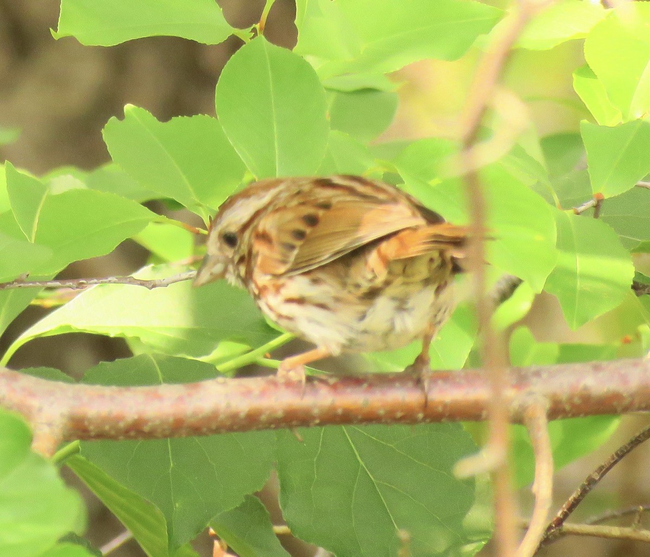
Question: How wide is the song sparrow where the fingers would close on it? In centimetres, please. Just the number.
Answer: 6.8

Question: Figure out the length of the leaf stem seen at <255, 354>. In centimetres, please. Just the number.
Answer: 2.7

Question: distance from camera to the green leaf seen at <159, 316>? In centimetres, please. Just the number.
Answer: 40.5

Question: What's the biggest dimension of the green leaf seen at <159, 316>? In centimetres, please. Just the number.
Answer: 8.7

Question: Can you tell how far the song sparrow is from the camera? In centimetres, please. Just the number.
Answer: 40.3

